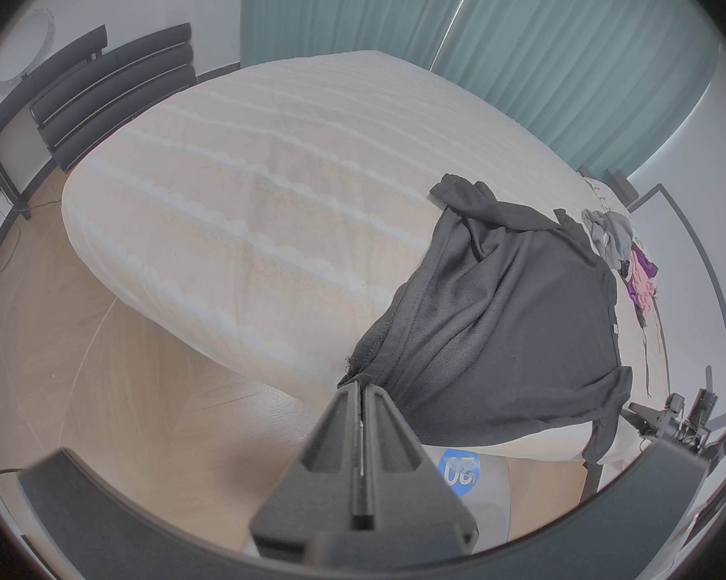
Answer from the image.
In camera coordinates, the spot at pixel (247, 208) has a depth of 18.6 cm.
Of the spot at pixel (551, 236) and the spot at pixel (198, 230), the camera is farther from the spot at pixel (551, 236).
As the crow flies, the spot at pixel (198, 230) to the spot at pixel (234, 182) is 6.8 cm.
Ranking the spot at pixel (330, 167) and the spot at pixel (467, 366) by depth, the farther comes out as the spot at pixel (330, 167).
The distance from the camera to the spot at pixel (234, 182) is 19.3 cm.
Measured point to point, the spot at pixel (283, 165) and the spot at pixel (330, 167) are 5.7 cm apart.
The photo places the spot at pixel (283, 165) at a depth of 22.1 cm.
